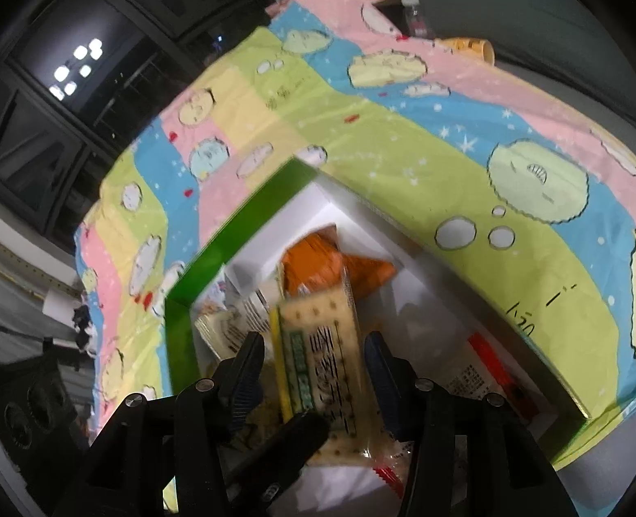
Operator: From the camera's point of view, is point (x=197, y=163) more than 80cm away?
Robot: No.
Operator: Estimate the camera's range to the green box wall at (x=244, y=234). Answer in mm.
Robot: 237mm.
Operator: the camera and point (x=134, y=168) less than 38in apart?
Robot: Yes.
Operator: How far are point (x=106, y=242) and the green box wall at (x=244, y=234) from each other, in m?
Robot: 0.610m.
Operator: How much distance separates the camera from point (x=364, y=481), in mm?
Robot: 116mm.
